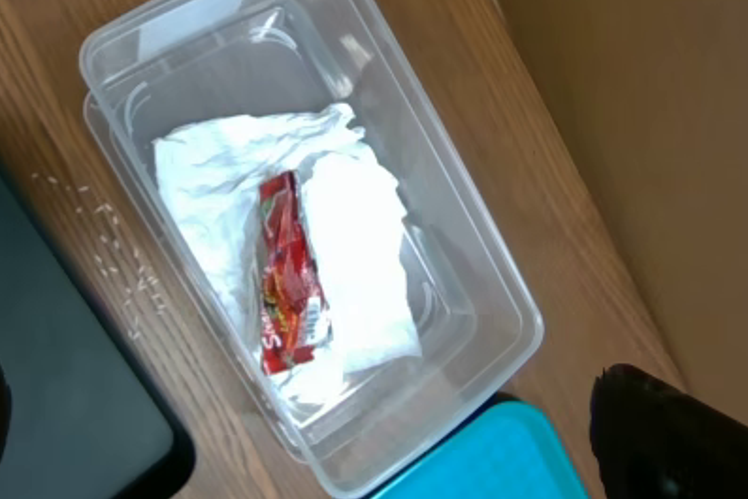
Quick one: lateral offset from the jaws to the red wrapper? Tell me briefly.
6 millimeters to the left, more or less.
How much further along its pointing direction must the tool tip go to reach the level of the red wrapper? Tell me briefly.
Roughly 255 millimeters ahead of the tips.
